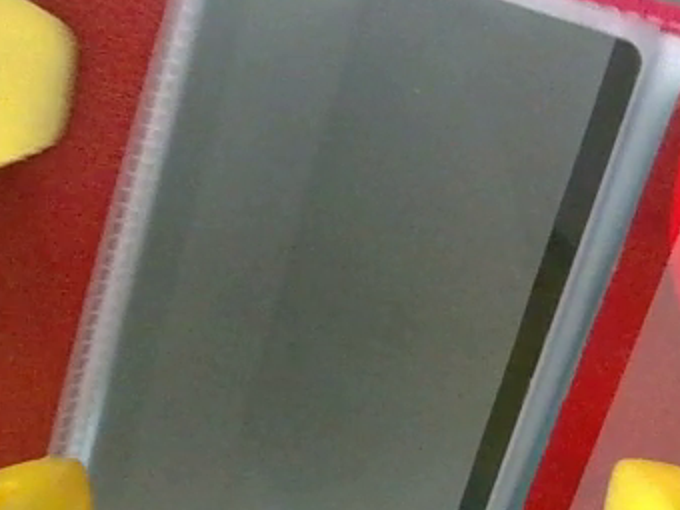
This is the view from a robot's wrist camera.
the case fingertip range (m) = 0.034
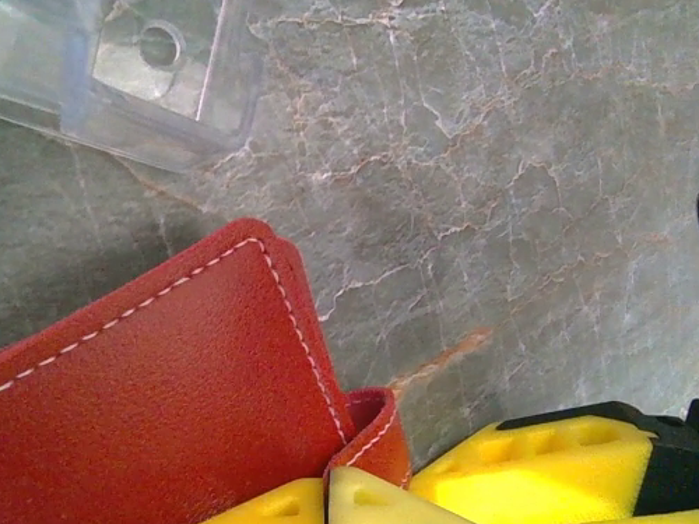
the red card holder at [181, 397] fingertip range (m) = 0.032
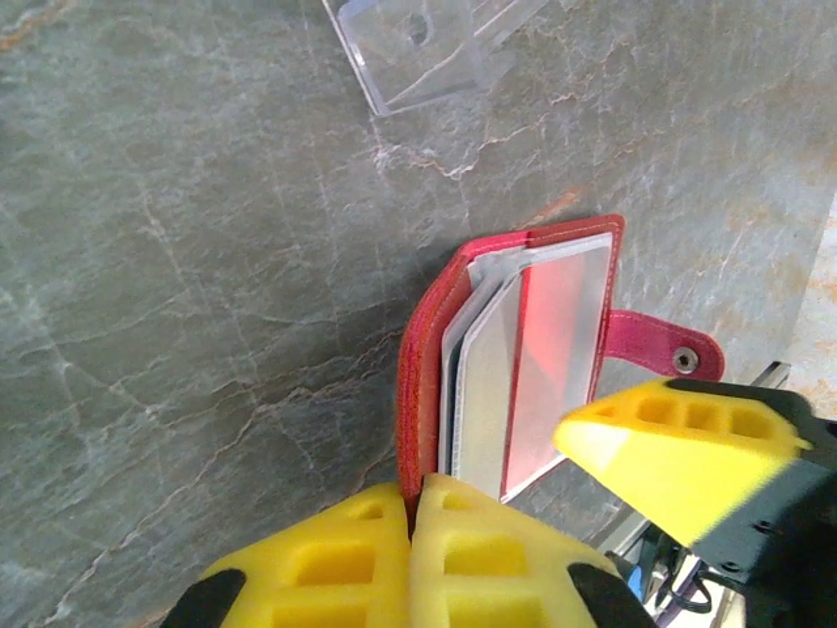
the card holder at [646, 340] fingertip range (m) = 0.134
